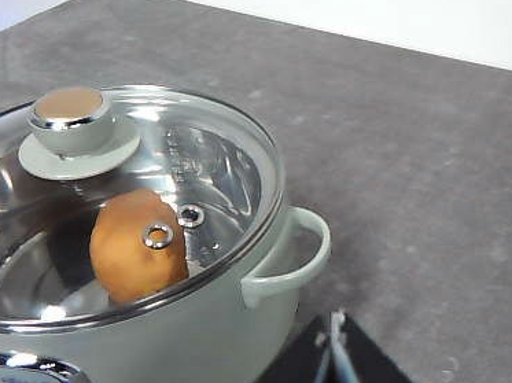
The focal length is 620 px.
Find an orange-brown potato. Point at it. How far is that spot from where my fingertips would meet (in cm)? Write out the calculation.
Where the fingertips would meet: pixel (331, 330), depth ≈ 13.4 cm
Orange-brown potato: pixel (139, 246), depth ≈ 39.8 cm
Forward = object depth - fingertip depth = 39.8 - 13.4 = 26.4 cm
Right of the fingertips ≈ -12.4 cm
Down from the fingertips ≈ -0.3 cm
Total distance = √(forward² + right² + down²) = √(26.4² + (-12.4)² + (-0.3)²) = 29.2 cm
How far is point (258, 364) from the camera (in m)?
0.407
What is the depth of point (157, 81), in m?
0.783
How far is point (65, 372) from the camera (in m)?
0.322
